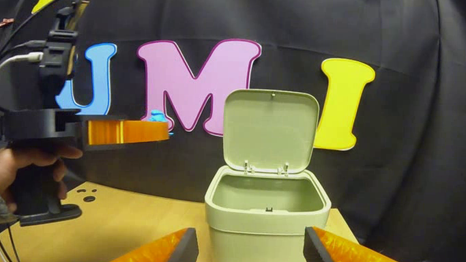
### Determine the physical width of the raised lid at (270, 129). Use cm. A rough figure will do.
19 centimetres.

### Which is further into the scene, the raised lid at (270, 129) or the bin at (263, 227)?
The raised lid.

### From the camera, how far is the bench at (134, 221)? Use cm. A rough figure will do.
59 centimetres.

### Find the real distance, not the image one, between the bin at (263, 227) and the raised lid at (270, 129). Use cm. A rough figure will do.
23 centimetres.

